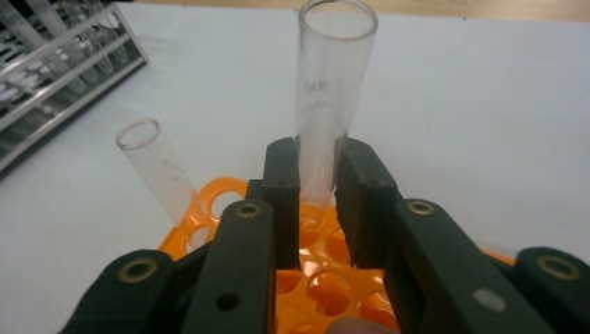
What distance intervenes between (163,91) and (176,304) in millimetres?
315

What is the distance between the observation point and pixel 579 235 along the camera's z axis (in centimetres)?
16.2

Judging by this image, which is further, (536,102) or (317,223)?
(536,102)

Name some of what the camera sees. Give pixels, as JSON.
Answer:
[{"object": "clear test tube", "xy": [327, 91]}, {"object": "orange rack", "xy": [230, 195]}]

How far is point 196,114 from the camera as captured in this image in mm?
295

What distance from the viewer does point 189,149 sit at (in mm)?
265

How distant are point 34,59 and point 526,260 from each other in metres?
0.379

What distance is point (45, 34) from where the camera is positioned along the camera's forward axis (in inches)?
11.62

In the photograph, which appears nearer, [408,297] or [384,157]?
[408,297]

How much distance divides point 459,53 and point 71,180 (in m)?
0.371

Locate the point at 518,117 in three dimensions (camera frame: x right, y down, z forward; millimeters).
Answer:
(164, -36, 220)

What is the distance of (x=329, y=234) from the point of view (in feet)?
0.455

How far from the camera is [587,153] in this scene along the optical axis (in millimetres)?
192

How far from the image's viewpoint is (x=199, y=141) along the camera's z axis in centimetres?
27.0

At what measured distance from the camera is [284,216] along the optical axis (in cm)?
8.0

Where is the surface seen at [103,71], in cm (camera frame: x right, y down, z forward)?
(-21.8, -10.9, 34.3)

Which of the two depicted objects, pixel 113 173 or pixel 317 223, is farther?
pixel 113 173

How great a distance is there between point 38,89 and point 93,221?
163mm
